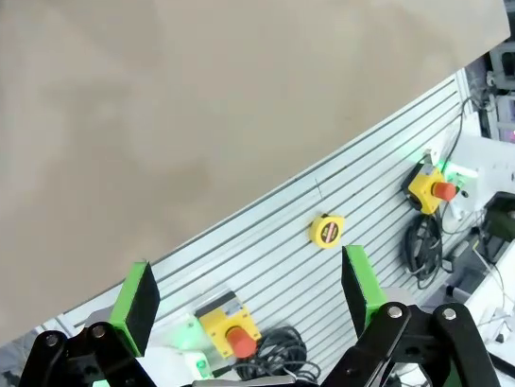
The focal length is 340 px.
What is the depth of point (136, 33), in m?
0.30
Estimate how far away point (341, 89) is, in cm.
40.9
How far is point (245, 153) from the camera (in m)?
0.37
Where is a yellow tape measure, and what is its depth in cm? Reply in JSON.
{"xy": [328, 226], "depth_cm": 58.7}
